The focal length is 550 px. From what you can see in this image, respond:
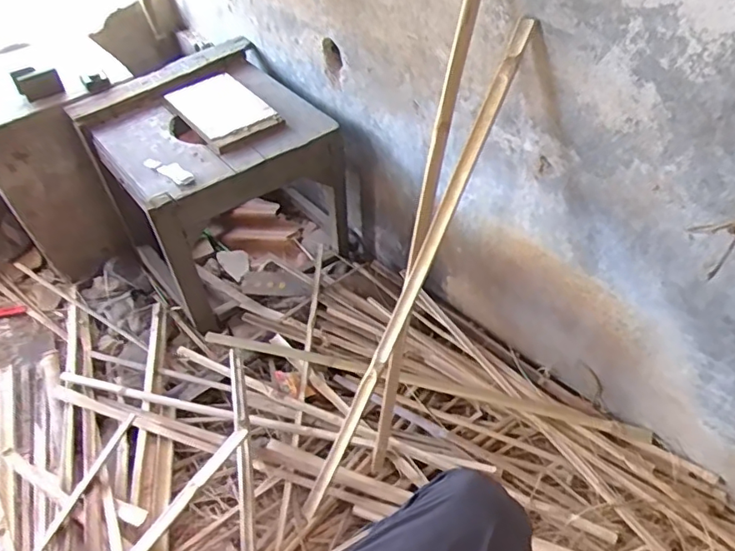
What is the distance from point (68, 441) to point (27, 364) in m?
0.234

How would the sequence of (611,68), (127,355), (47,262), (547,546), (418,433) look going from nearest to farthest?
1. (611,68)
2. (547,546)
3. (418,433)
4. (127,355)
5. (47,262)

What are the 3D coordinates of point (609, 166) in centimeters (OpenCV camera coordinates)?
(33.0, -14.9, 75.5)

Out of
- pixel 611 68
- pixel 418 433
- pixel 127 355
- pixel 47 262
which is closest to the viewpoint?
pixel 611 68

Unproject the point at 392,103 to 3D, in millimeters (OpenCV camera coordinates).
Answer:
(45, -318, 1026)

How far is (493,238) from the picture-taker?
3.376 feet

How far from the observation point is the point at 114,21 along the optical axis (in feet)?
4.342

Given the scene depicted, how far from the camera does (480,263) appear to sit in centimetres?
110.5

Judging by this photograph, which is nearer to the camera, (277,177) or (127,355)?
(277,177)

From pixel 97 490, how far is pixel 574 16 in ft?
3.409

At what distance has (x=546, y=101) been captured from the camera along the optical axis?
0.786m

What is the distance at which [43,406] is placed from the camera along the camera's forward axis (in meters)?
1.101

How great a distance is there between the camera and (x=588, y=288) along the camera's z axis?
913 mm

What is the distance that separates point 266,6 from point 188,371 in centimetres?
76.9

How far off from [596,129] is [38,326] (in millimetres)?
1239

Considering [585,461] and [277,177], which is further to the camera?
[277,177]

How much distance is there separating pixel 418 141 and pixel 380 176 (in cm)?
17.5

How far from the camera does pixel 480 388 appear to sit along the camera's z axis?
1.061 m

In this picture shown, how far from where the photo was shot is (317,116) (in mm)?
1175

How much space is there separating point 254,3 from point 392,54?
38.7 cm

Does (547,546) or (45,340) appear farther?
(45,340)

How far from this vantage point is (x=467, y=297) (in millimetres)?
1187

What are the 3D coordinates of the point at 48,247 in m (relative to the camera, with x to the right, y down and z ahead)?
(-0.724, -0.063, 1.260)
